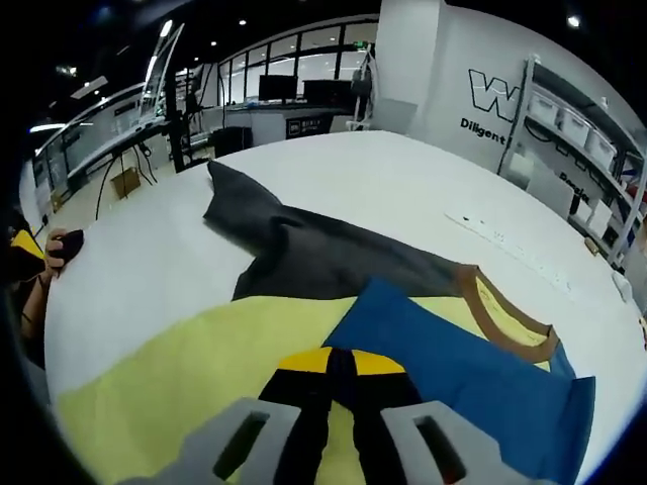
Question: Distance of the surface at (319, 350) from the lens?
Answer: 0.10 m.

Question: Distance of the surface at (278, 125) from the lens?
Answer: 1.66 m.

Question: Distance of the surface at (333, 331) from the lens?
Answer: 0.13 m.

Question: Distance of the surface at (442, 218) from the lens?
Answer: 0.26 m.

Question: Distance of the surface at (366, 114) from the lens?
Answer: 1.97 m.

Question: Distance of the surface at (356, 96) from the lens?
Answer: 1.91 m.

